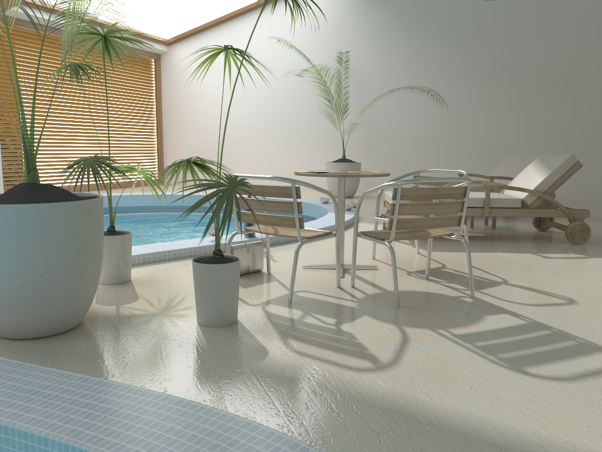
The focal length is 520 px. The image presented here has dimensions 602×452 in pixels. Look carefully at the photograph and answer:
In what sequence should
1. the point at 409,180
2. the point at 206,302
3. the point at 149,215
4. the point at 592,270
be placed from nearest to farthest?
1. the point at 206,302
2. the point at 409,180
3. the point at 592,270
4. the point at 149,215

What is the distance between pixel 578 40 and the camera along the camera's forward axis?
28.2ft

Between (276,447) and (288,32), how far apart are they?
10310 mm

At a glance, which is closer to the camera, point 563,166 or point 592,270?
point 592,270

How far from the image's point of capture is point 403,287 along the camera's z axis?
3.40 m

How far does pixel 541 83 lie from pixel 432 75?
6.12 feet

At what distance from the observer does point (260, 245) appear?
12.3ft

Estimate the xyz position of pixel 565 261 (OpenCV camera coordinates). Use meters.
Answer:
(2.15, 0.29, 4.23)

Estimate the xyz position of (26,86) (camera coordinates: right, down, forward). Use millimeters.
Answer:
(-4879, -2468, 9255)

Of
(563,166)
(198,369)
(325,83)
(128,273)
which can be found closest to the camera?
(198,369)

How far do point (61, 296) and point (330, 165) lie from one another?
7.34 metres

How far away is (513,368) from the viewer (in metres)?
2.15

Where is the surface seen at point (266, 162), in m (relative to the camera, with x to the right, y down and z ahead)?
(-0.76, -1.38, 11.27)

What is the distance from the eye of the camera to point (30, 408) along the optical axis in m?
1.63

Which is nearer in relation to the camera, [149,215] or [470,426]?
[470,426]

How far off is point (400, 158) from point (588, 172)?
3229mm

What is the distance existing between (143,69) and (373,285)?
33.4ft

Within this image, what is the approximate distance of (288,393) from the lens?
1915 mm

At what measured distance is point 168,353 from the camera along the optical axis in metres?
2.28

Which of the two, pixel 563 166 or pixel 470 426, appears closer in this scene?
pixel 470 426

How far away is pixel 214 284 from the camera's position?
2572 millimetres

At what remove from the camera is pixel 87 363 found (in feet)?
7.11

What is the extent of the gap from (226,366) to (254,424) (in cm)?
62
